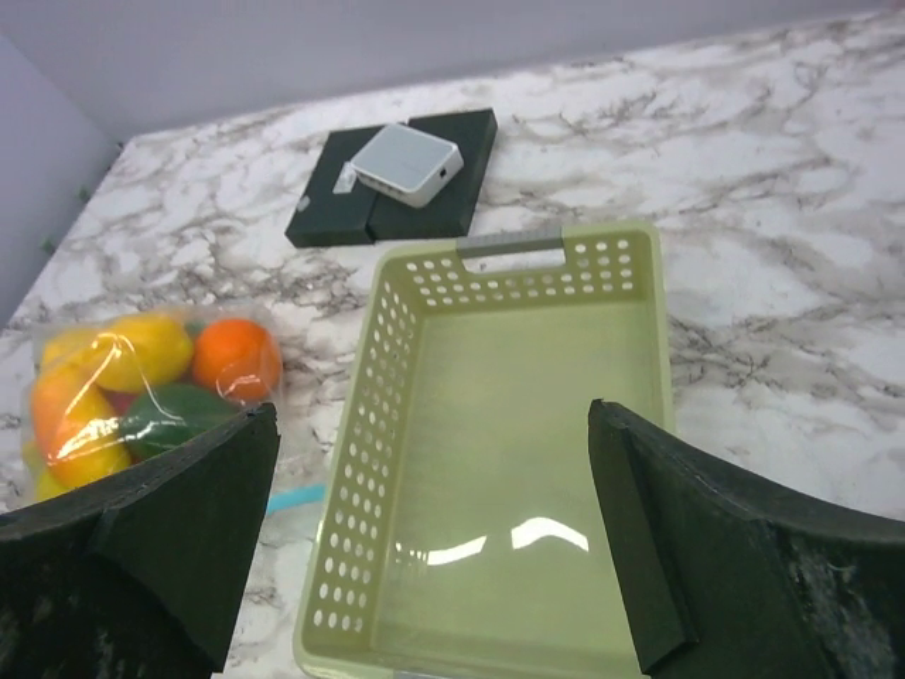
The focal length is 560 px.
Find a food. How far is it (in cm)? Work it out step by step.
Position in the image: (236, 361)
Edge pixels: (197, 339), (279, 380)
Apparent size = √((279 - 197)² + (380 - 339)²) = 92 px
True size ≈ 7.5 cm
Distance = focal length · true size / apparent size = 560 · 7.5 / 92 = 45.7 cm
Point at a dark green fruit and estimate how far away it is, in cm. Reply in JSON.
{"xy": [167, 416], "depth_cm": 41.9}
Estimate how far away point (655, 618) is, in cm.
10.1
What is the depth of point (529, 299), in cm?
45.8
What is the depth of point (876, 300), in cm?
38.6
